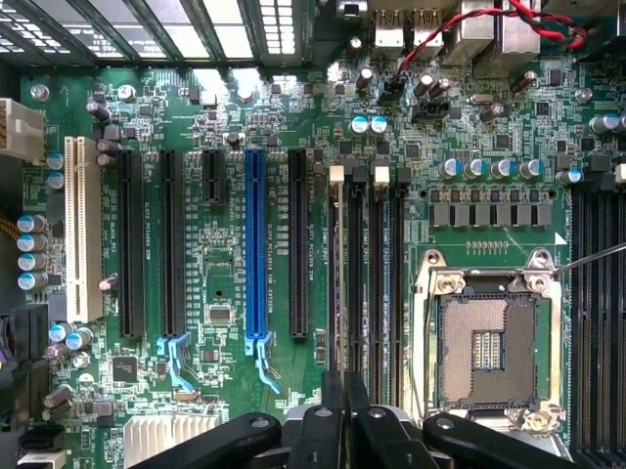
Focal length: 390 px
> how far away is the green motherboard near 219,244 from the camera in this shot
Its depth is about 0.192 m.
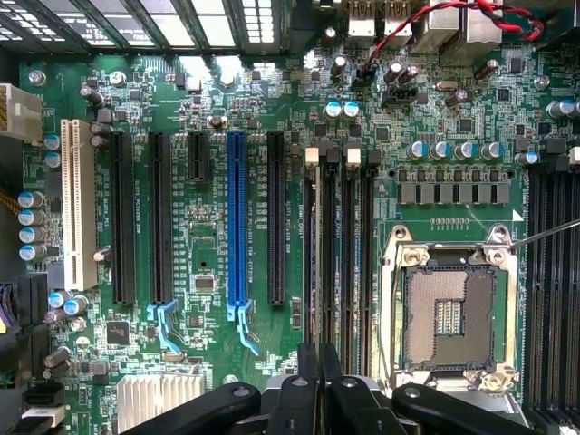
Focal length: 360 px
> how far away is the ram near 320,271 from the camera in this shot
Its depth is about 0.194 m.
